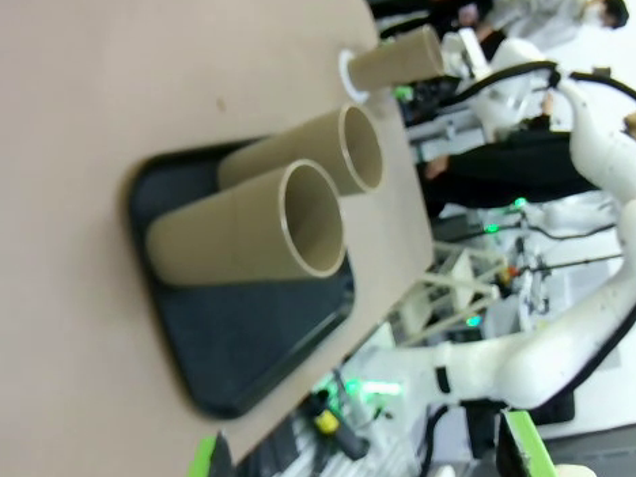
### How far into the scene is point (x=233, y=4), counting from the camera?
58.1 centimetres

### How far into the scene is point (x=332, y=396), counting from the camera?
85.3 centimetres

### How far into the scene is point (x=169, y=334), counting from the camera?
41.1 centimetres

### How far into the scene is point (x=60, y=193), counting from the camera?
35.2 centimetres

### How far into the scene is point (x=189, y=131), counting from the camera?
48.7 centimetres

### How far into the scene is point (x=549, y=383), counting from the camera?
74.8 centimetres

